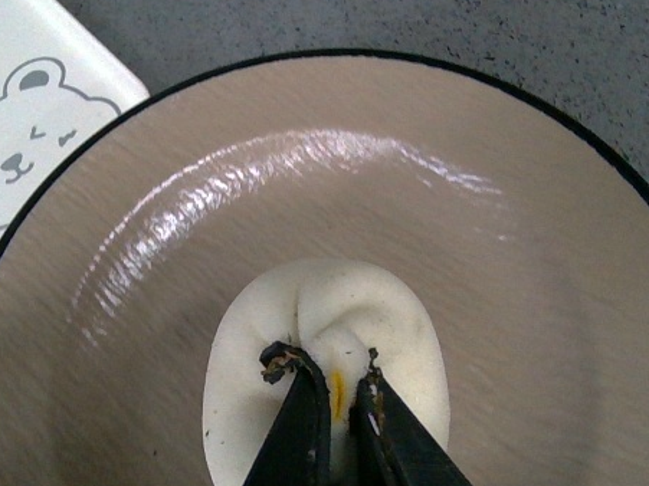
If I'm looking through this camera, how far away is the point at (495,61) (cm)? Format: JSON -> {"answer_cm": 26.8}
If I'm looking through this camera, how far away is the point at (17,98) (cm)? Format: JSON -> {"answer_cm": 28.4}
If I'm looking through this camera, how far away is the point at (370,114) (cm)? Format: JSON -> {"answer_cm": 20.8}
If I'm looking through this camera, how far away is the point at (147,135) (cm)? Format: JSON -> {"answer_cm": 20.4}
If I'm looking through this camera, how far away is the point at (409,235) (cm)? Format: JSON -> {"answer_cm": 20.1}
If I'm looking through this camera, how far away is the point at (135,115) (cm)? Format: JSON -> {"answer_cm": 20.3}
